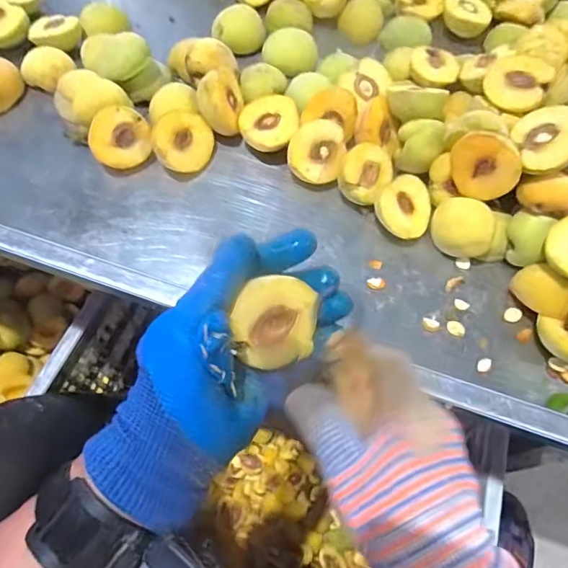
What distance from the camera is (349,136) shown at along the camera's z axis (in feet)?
1.567

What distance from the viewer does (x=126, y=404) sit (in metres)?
0.247

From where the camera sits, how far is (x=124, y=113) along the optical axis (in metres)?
0.461

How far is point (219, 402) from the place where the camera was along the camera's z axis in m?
0.247

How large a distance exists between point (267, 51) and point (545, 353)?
43.4 cm

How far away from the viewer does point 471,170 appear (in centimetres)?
43.2

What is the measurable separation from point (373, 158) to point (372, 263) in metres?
0.106

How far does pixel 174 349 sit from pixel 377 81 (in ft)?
1.293

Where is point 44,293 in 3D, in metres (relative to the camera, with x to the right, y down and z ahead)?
(-0.401, 0.015, 0.790)

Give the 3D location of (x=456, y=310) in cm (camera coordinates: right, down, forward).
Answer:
(15.6, 2.4, 42.6)

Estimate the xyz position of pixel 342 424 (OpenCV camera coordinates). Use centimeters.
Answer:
(2.9, 7.0, 23.4)

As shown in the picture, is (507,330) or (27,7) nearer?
(507,330)

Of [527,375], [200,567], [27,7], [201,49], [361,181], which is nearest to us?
[200,567]

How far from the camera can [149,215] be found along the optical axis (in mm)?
461

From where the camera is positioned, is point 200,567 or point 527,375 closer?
point 200,567

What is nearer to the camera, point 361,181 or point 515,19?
point 361,181

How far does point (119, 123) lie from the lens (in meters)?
0.459

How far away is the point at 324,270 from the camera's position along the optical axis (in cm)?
29.3

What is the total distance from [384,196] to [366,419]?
0.266 meters

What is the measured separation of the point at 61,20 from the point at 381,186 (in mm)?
422

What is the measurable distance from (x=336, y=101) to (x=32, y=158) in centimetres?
32.2

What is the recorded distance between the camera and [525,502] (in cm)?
73.8

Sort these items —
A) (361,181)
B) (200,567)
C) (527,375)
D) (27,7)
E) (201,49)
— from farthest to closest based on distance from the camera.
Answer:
(27,7) → (201,49) → (361,181) → (527,375) → (200,567)
